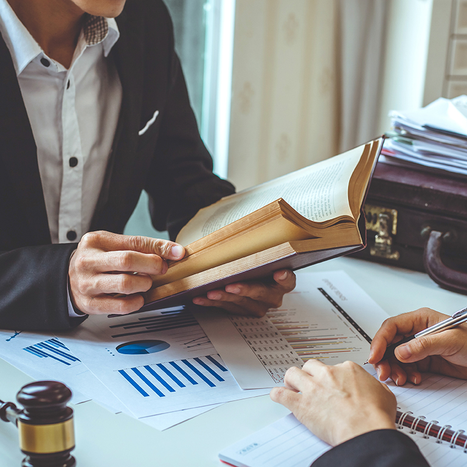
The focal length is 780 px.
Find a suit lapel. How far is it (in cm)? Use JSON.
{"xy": [125, 125], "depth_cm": 101.8}
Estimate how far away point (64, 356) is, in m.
0.737
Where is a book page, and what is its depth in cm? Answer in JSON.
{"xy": [294, 188], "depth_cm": 85.1}
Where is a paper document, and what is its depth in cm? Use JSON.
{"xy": [155, 360], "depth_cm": 73.5}
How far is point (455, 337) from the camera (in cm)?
70.9
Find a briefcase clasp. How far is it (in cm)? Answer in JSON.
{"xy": [382, 231], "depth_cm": 106.8}
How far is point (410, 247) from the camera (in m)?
1.060
